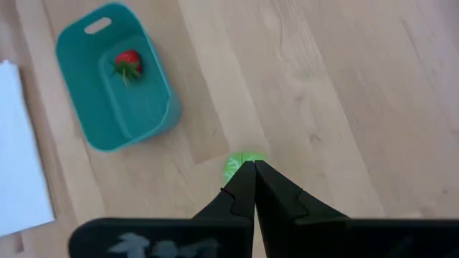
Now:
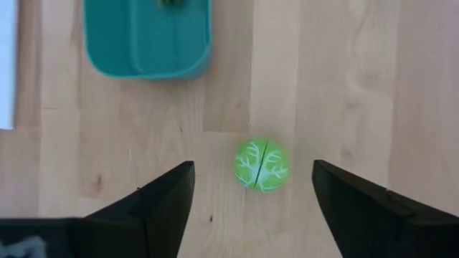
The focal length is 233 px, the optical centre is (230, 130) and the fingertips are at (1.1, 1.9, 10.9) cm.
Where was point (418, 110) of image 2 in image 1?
[353, 80]
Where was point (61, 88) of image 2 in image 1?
[80, 174]
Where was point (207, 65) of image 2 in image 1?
[178, 113]
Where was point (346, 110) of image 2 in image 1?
[298, 103]
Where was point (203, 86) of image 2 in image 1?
[182, 129]
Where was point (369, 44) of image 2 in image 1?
[293, 47]
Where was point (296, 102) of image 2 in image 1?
[257, 113]
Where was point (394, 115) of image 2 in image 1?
[336, 91]
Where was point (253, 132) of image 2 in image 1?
[233, 149]
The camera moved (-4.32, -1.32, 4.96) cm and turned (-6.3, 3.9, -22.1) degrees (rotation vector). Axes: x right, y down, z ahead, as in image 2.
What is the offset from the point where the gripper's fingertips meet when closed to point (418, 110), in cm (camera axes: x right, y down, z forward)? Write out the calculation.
Match in image 1: (353, 80)
Lens distortion: small
Corrected for the turn = (353, 80) rotated by (6.3, -3.9, 22.1) degrees = (350, 102)
Disparity in x = 350 − 418 = -68 px
Pixels from centre = 350 − 230 = 120 px
Depth = (focal length × move right − pixels from centre × move ahead) / disparity = (233 × (-4.32) − 120 × 4.96) / (-68) = (-1006.56 − 595.2) / (-68) = -1601.76 / (-68) = 23.6 cm
Right of the camera ≈ 19.3 cm
Down from the camera ≈ -2.1 cm
From the fingertips = (right, down, depth) − fingertips = (19.3, -2.1, 23.6) − (1.1, 1.9, 10.9) = (18.2, -4.0, 12.7) cm
Between the fingers? no
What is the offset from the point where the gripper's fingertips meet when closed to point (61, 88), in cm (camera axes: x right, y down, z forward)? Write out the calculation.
Match in image 1: (80, 174)
Lens distortion: small
Corrected for the turn = (80, 174) rotated by (6.3, -3.9, 22.1) degrees = (56, 85)
Disparity in x = 56 − 61 = -5 px, too small to triangulate
Estimated depth ≈ 26.7 cm
Right of the camera ≈ -19.6 cm
Down from the camera ≈ -4.9 cm
From the fingertips = (right, down, depth) − fingertips = (-19.6, -4.9, 26.7) − (1.1, 1.9, 10.9) = (-20.7, -6.8, 15.8) cm
Between the fingers? no
